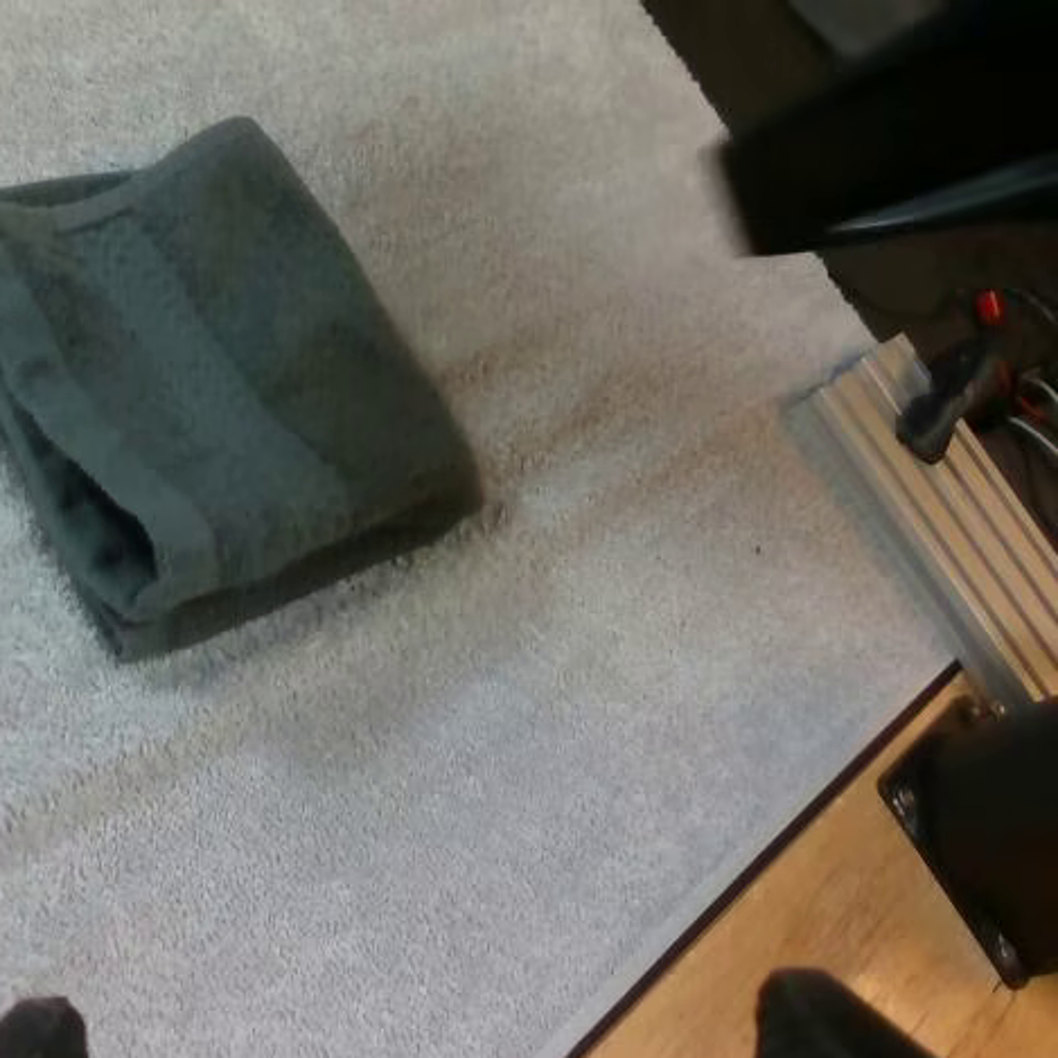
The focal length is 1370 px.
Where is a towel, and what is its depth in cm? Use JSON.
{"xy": [228, 434], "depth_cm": 41.4}
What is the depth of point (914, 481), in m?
0.57
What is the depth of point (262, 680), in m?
0.39
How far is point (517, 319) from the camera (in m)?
0.51
